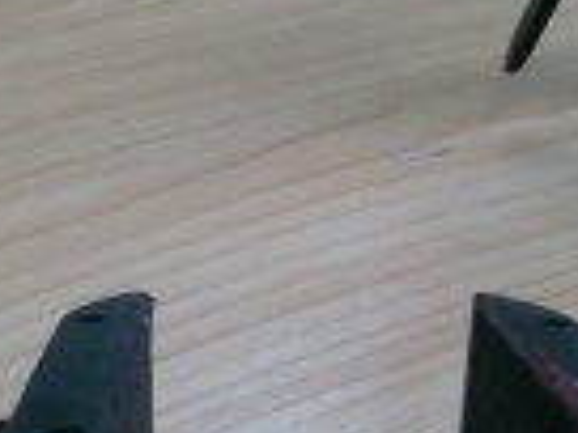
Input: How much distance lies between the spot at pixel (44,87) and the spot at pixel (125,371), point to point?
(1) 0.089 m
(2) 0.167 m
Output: 2
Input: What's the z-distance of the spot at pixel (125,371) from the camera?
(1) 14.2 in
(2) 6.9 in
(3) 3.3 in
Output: 3
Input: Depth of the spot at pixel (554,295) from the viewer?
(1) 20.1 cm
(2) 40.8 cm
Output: 1
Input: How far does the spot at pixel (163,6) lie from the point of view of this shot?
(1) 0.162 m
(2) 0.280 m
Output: 2
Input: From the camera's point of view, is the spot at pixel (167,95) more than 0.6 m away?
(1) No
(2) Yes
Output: 1
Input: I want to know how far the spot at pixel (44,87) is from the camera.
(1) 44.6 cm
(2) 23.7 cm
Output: 2
